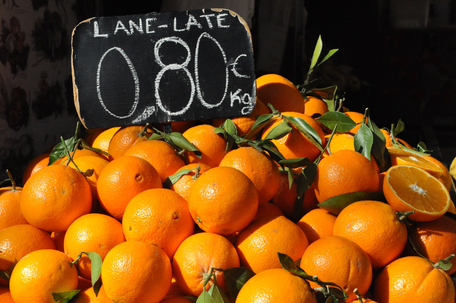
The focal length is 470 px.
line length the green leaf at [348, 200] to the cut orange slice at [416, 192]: 2.8 inches.
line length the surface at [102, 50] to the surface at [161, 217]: 11.3 inches.
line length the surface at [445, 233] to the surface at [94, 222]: 14.4 inches.
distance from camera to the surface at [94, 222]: 19.5 inches.
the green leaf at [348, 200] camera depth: 20.3 inches.
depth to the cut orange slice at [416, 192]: 20.0 inches.
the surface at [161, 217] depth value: 18.7 inches.
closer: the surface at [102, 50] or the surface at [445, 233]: The surface at [445, 233].
